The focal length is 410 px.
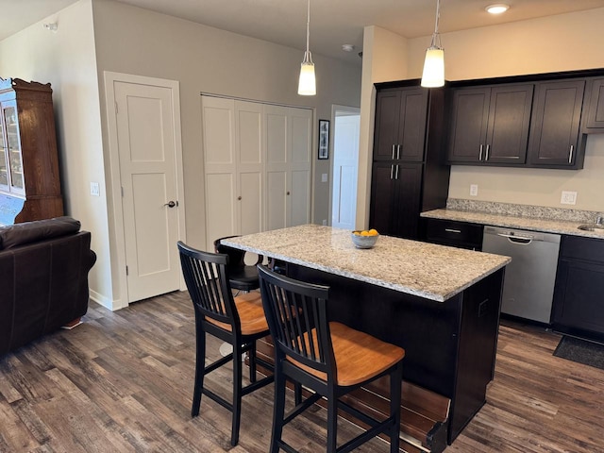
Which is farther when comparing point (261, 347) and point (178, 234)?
point (178, 234)

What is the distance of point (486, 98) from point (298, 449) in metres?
3.35

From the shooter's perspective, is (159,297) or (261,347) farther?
(159,297)

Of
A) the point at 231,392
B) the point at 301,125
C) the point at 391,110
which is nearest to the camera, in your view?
the point at 231,392

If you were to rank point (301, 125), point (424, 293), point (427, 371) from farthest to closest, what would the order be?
point (301, 125), point (427, 371), point (424, 293)

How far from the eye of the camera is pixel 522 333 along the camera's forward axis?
3.44 meters

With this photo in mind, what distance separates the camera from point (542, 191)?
3.80 m

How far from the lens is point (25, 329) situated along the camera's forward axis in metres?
2.91

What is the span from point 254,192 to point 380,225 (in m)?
1.56

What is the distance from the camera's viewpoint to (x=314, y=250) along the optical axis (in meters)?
2.33

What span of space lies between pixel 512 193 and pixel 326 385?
10.4 ft

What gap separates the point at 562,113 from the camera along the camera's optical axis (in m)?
3.41

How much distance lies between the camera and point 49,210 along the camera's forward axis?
13.5 feet

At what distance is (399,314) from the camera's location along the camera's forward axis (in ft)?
7.12

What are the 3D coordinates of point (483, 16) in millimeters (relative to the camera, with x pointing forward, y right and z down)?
(3652, 1614, -1865)

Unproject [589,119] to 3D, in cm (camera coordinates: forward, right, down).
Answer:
(329, 230, -86)

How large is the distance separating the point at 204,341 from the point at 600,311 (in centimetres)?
298

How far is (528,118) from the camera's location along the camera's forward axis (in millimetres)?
3584

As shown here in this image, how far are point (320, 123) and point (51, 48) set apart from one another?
122 inches

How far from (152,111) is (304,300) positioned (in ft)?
9.81

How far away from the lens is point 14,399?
244 centimetres

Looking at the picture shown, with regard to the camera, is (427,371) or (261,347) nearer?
(427,371)

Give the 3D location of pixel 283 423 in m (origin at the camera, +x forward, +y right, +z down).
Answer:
(1.87, -0.08, 0.89)
